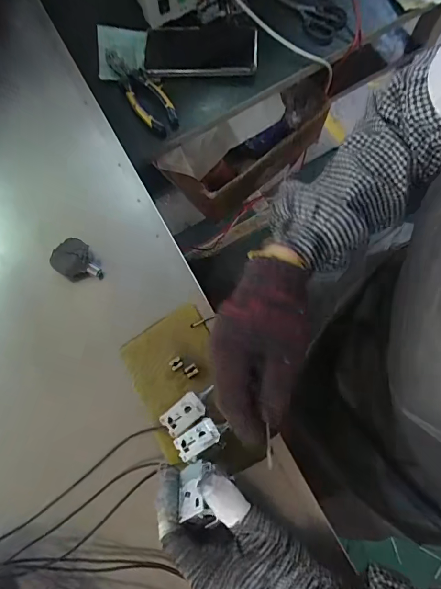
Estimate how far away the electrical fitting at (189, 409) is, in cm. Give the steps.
Opposite edges: (164, 426), (212, 386)
True size parallel to the image plane: about 5.7 cm
Size in pixels = sqrt((212 - 164)^2 + (426 - 386)^2) = 62 px
Focal length: about 380 px
Depth = focal length * true size / size in pixels = 380 * 5.7 / 62 = 34.9 cm
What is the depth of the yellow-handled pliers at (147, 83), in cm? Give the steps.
Opposite edges: (108, 49), (163, 137)
True size parallel to the image plane: about 15.2 cm
Size in pixels = sqrt((163 - 108)^2 + (137 - 49)^2) = 104 px
Depth = focal length * true size / size in pixels = 380 * 15.2 / 104 = 55.5 cm
